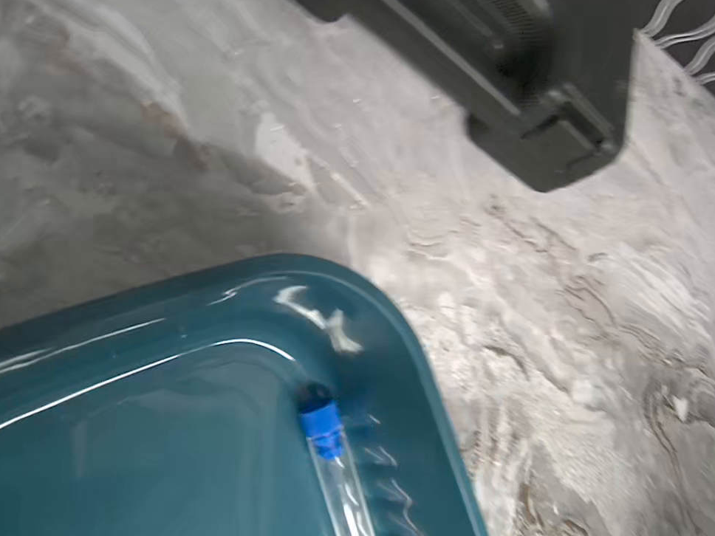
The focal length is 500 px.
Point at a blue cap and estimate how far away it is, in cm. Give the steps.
Pixel: (323, 428)
Opposite edges: (315, 400), (330, 459)
Span in the image = √((330 − 315)² + (459 − 400)²) = 61 px
Actual span ≈ 2.4 cm
Distance from the camera = focal length × actual span ÷ span in the image = 500 × 2.4 ÷ 61 = 19.7 cm
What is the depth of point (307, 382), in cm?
20.8
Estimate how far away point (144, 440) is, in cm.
17.2
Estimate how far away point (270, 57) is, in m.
0.221
